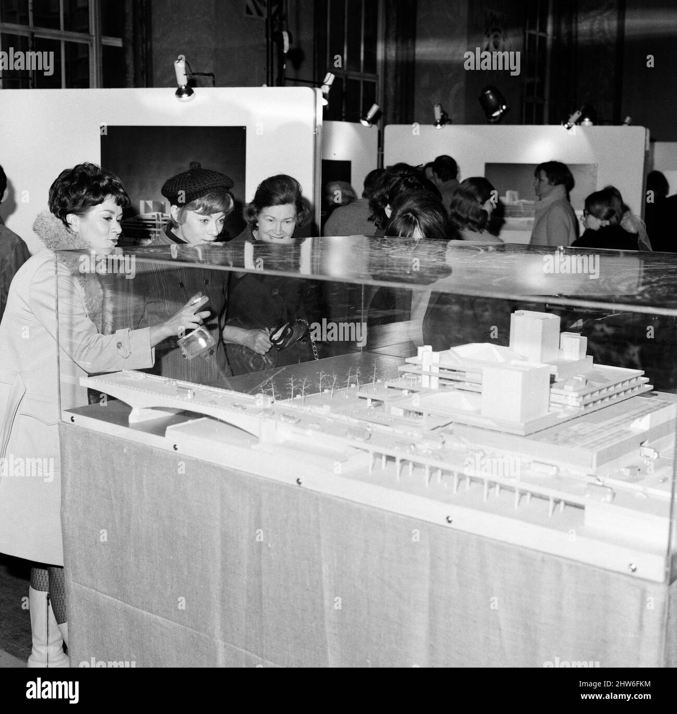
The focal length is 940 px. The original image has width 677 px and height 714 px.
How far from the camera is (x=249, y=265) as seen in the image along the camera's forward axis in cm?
236

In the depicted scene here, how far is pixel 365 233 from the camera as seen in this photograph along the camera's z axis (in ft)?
19.2

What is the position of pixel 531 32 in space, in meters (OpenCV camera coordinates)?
(3.21, -5.38, 15.66)

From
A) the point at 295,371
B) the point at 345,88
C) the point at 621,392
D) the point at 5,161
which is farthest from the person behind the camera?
the point at 345,88

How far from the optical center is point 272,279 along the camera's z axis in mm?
2875

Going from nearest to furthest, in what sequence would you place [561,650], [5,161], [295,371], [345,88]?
1. [561,650]
2. [295,371]
3. [5,161]
4. [345,88]

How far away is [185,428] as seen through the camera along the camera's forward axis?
246 centimetres

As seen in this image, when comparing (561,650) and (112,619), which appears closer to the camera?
(561,650)

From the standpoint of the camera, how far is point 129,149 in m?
5.77

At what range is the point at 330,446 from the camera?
7.30 feet

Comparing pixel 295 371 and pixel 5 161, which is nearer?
pixel 295 371

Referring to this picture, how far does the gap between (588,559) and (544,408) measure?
0.45 m

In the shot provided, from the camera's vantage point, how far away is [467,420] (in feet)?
6.97

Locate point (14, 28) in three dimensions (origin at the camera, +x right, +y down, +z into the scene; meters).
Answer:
(-3.02, -3.06, 8.79)

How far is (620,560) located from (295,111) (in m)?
3.88

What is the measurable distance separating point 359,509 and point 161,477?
66cm

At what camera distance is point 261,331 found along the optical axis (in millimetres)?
3061

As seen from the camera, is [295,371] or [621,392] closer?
[621,392]

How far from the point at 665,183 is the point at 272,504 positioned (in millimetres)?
7781

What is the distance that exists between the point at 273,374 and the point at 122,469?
50 centimetres

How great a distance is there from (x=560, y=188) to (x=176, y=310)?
5868 millimetres

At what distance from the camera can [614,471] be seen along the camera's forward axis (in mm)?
1936

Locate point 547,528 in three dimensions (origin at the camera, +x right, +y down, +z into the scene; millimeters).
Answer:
(405, 333, 1830)
